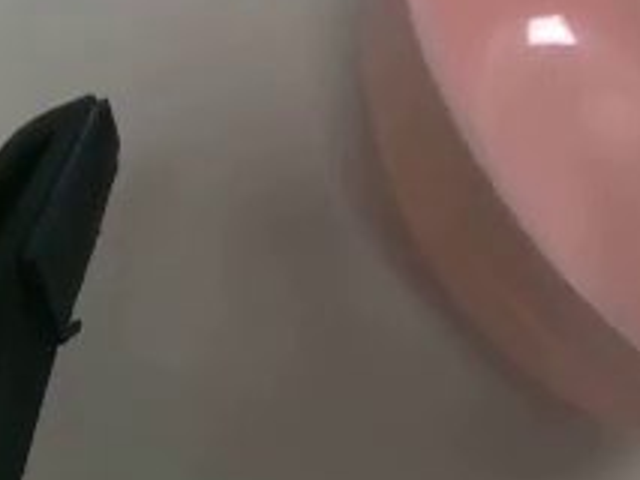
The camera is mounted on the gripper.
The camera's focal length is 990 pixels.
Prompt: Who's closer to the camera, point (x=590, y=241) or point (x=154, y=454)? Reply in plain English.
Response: Between point (x=590, y=241) and point (x=154, y=454), the one more in the foreground is point (x=154, y=454).

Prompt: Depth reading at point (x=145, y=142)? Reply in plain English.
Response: In this image, the depth of point (x=145, y=142) is roughly 0.198 m.

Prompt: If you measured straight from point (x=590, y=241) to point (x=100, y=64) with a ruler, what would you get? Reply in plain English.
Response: A straight line from point (x=590, y=241) to point (x=100, y=64) would be 0.108 m long.

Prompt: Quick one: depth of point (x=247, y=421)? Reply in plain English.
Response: Along the camera's viewing axis, point (x=247, y=421) is 0.183 m out.

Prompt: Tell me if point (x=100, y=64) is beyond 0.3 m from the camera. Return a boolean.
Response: false

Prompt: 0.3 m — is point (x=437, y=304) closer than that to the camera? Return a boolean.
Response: true

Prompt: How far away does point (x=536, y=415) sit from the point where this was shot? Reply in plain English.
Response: Point (x=536, y=415) lies at roughly 0.199 m from the camera.

